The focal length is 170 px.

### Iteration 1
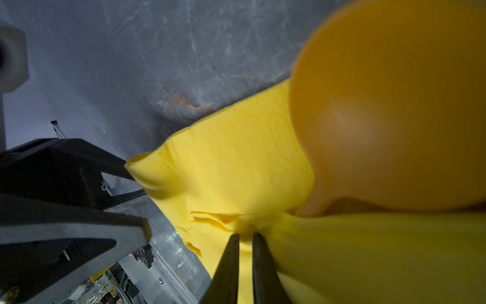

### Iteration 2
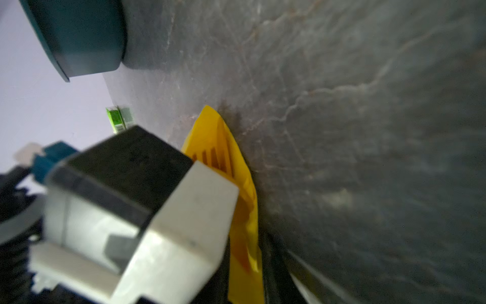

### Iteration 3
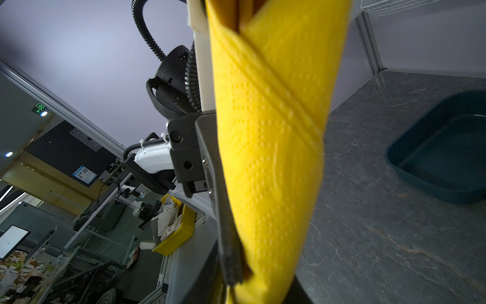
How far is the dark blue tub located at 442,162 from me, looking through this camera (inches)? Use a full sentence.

The dark blue tub located at 442,162 lies at roughly 15.3 inches from the camera.

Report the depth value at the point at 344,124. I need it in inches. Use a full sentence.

Measured from the camera, the point at 344,124 is 25.9 inches away.

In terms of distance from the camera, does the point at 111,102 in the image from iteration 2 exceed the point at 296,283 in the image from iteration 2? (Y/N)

Y

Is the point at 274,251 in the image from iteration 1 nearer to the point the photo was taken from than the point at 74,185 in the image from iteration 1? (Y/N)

Y

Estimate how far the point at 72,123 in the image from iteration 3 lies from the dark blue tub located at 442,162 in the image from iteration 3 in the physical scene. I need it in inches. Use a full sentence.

distance from the dark blue tub located at 442,162 in the image from iteration 3 to the point at 72,123 in the image from iteration 3 is roughly 43.0 inches

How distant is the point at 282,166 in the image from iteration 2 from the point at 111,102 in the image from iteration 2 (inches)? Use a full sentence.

A string stretched from the point at 111,102 in the image from iteration 2 to the point at 282,166 in the image from iteration 2 would measure 27.4 inches.

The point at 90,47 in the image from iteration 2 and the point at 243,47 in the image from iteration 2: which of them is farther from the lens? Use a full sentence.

Between the point at 243,47 in the image from iteration 2 and the point at 90,47 in the image from iteration 2, the one that lies farther from the camera is the point at 90,47 in the image from iteration 2.

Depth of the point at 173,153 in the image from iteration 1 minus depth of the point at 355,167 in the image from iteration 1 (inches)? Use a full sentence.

The additional distance from the camera to the point at 173,153 in the image from iteration 1, beyond the point at 355,167 in the image from iteration 1, is 2.0 inches.

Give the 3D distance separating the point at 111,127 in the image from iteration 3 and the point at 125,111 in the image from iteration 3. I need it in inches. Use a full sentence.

From the point at 111,127 in the image from iteration 3 to the point at 125,111 in the image from iteration 3 it is 3.4 inches.

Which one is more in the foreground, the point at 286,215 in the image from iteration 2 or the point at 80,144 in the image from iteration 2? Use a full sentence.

Between the point at 286,215 in the image from iteration 2 and the point at 80,144 in the image from iteration 2, the one that comes first in depth is the point at 286,215 in the image from iteration 2.

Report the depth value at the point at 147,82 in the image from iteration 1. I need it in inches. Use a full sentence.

Along the camera's viewing axis, the point at 147,82 in the image from iteration 1 is 4.2 inches out.

